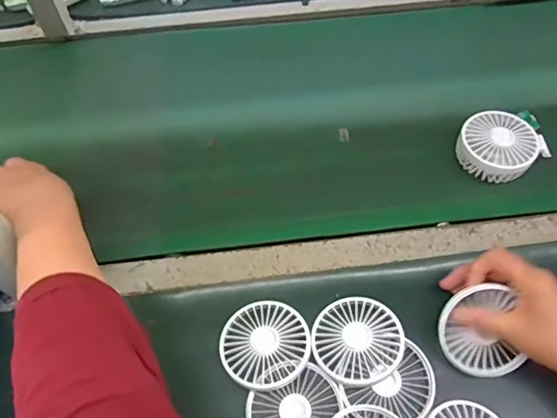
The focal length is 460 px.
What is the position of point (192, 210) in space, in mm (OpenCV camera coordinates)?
(-106, 1, 567)

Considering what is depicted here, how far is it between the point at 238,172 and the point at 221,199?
0.158 ft

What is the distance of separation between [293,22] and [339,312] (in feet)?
1.599

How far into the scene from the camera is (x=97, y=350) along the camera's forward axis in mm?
286

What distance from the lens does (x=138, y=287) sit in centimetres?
50.4

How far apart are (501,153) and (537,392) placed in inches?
10.43

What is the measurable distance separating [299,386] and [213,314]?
11.3 cm

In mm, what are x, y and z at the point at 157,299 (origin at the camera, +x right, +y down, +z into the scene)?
(-129, 96, 493)

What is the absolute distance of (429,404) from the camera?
0.429 m

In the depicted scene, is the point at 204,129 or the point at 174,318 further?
the point at 204,129

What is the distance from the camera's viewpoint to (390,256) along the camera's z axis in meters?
0.512

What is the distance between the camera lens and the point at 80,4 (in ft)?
2.506

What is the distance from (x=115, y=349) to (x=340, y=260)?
0.280 meters

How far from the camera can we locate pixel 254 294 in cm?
49.4

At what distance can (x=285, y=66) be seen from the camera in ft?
2.503

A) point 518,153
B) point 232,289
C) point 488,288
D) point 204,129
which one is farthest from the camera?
point 204,129

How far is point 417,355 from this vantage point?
1.493 feet

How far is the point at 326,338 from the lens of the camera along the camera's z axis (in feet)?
1.511

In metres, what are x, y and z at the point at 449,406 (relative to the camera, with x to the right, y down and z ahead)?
(0.157, 0.181, 0.423)

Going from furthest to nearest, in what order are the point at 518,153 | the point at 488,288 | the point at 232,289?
the point at 518,153 > the point at 232,289 > the point at 488,288

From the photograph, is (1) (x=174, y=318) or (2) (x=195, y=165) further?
(2) (x=195, y=165)

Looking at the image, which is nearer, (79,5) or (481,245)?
(481,245)

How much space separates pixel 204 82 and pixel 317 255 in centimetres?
37.7
